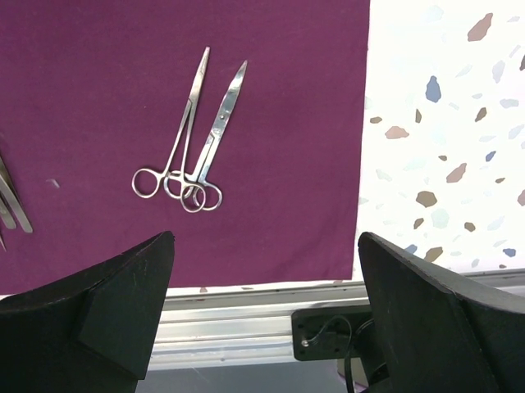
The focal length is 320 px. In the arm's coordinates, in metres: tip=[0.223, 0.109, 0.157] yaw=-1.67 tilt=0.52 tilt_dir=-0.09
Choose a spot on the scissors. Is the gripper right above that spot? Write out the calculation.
Scissors: pixel (194, 183)
Spot straight below the gripper: (269, 163)
Gap right in the image ≈ -0.068 m
Gap up in the image ≈ -0.019 m
Image right, in the arm's axes = (cos(yaw), sin(yaw)) = (cos(-1.67), sin(-1.67)) = (-0.099, -0.995)
Image up, in the arm's axes = (-sin(yaw), cos(yaw)) = (0.995, -0.099)
Move = gap right × image right + gap up × image up = -0.068 × (-0.099, -0.995) + (-0.019) × (0.995, -0.099) = (-0.012, 0.070) m
Target = tip + move = (0.223, 0.109) + (-0.012, 0.070) = (0.211, 0.179) m
Length of the move = √((-0.012)² + 0.070²) = 0.071 m
Lined up (within 0.02 m)? 0.071 ≥ 0.02, so no
